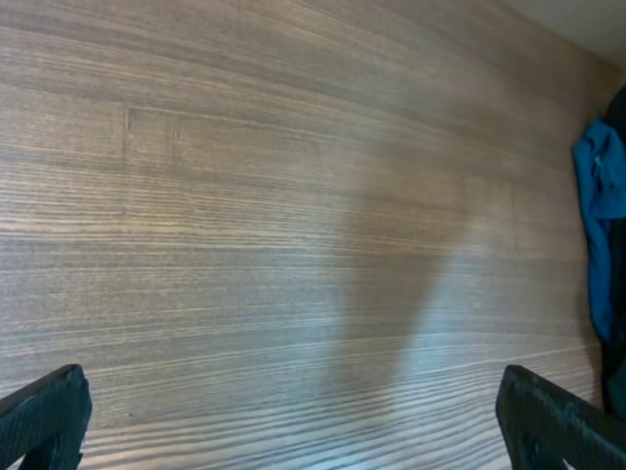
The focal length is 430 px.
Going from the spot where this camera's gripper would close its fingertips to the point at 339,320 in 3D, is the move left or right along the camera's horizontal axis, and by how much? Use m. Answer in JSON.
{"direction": "right", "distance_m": 0.028}

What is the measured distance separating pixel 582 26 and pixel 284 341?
72.9cm

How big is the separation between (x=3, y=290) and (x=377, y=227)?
306 mm

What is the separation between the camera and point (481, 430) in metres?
0.453

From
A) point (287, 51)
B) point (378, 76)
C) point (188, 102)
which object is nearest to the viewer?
point (188, 102)

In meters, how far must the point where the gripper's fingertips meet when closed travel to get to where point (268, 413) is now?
0.252

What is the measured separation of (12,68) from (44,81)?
1.9 cm

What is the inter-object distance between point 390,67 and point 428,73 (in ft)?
0.204

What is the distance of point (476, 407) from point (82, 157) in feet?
1.453

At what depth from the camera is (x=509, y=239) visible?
1.775 feet

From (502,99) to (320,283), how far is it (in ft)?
1.334

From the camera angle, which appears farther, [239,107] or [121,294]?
[239,107]

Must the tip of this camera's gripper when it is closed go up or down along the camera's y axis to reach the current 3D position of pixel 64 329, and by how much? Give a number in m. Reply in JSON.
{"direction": "down", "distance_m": 0.025}

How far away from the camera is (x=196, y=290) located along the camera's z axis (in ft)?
1.012

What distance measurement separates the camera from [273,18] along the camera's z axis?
39.1cm

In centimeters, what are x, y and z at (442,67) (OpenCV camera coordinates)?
(15.9, -20.6, 52.6)

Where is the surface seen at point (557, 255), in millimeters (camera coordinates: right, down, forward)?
(341, 28, 601)

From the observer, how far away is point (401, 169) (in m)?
0.453

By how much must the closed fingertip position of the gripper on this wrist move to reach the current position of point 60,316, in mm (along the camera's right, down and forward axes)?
(-153, 17, 162)

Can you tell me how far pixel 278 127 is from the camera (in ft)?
1.227

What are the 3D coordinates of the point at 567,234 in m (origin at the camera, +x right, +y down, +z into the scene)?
(0.371, -0.001, 0.627)

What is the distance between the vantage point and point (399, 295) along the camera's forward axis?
1.379ft

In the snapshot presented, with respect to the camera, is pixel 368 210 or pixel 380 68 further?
pixel 380 68

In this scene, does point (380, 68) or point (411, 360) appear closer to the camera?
point (411, 360)

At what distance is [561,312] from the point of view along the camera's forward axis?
58.1 centimetres

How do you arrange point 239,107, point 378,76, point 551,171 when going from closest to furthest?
point 239,107 < point 378,76 < point 551,171

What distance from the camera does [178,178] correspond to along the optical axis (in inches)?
12.39
